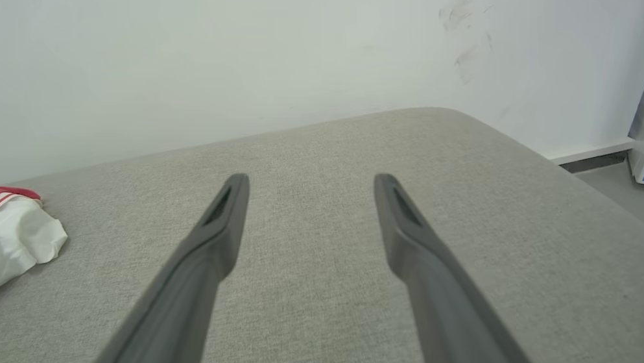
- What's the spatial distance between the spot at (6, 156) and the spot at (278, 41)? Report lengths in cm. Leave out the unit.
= 58
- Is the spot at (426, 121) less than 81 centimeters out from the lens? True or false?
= true
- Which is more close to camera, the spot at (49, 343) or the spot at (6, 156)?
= spot at (49, 343)
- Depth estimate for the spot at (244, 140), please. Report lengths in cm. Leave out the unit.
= 46
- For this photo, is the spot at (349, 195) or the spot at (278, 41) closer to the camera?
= spot at (349, 195)
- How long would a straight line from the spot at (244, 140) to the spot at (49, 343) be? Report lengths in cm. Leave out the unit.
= 31
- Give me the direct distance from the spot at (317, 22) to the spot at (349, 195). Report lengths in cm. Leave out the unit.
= 39
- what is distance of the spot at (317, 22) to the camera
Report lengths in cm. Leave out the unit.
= 55
